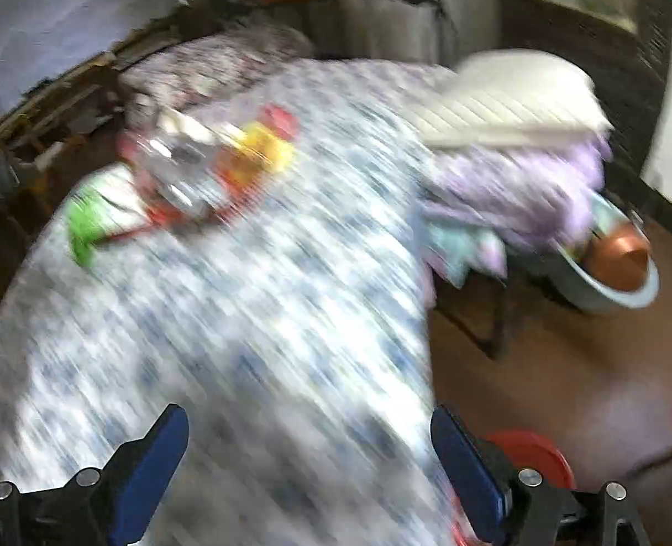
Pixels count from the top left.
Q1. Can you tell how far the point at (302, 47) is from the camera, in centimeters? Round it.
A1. Its depth is about 133 centimeters.

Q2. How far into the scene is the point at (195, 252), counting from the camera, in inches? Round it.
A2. 10 inches.

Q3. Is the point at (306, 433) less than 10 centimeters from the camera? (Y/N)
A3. N.

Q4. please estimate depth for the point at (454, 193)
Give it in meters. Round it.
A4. Maybe 0.47 meters.

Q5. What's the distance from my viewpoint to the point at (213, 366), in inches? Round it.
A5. 7 inches or so.

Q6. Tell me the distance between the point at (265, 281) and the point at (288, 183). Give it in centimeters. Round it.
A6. Roughly 12 centimeters.

